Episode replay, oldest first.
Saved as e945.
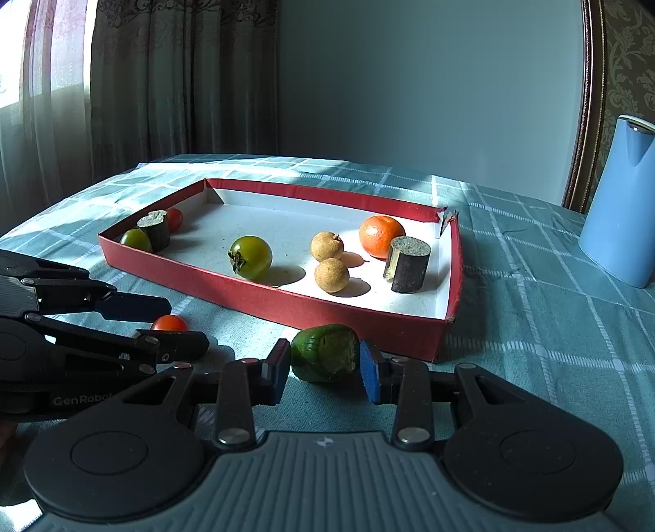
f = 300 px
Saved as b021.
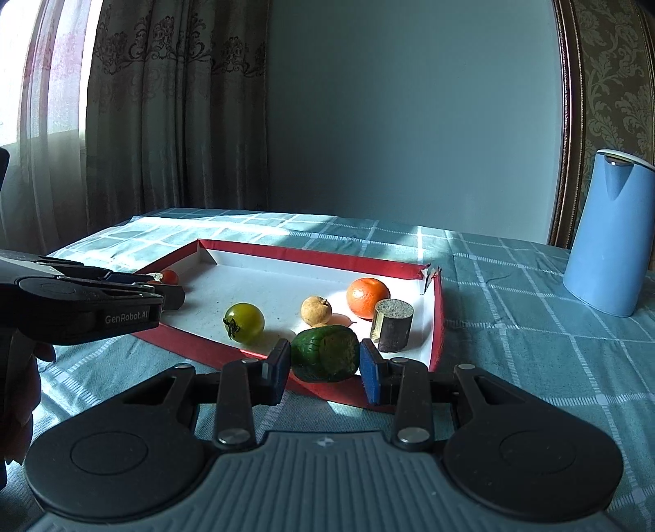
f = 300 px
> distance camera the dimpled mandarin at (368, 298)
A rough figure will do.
~0.29 metres
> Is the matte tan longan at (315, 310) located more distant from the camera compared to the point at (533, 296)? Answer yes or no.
No
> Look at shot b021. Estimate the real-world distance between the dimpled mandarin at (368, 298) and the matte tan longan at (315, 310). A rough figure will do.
~0.05 metres
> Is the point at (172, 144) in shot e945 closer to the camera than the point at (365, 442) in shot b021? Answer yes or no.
No
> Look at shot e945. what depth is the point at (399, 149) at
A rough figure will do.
~1.08 metres
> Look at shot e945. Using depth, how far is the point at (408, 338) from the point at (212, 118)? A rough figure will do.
~1.11 metres
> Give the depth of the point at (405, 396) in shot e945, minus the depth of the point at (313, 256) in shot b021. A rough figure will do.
-0.30 metres
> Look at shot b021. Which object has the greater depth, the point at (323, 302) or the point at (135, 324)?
The point at (323, 302)
